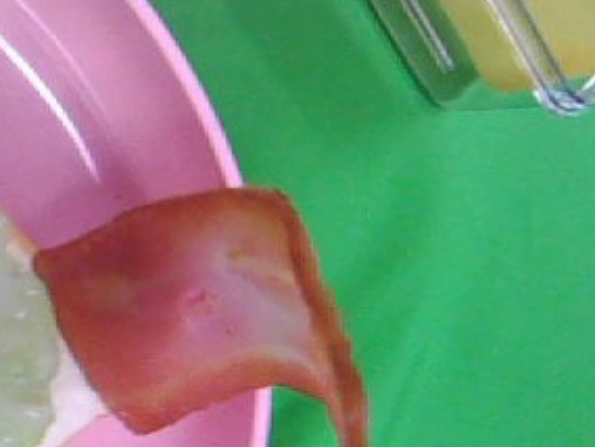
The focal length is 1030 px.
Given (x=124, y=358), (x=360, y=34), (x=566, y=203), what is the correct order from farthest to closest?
(x=566, y=203), (x=360, y=34), (x=124, y=358)

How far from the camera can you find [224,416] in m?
0.206

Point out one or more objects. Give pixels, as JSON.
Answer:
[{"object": "bacon", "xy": [201, 301]}]

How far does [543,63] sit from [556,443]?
116 mm

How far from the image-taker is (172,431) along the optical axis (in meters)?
0.210

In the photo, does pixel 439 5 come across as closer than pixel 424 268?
Yes

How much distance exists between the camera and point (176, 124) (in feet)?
0.670

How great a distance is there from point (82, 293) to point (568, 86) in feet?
0.369

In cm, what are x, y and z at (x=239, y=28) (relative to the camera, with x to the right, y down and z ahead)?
(-1.3, -4.5, 24.3)

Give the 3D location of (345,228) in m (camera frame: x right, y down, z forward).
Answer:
(0.012, 0.001, 0.254)

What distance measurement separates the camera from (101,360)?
18.6 centimetres

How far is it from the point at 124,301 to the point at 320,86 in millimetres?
92

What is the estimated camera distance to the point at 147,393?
0.605 ft

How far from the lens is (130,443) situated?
210 millimetres

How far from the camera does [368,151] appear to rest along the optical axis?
0.259 metres

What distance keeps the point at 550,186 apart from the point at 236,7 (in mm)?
104

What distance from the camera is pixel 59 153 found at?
8.25 inches
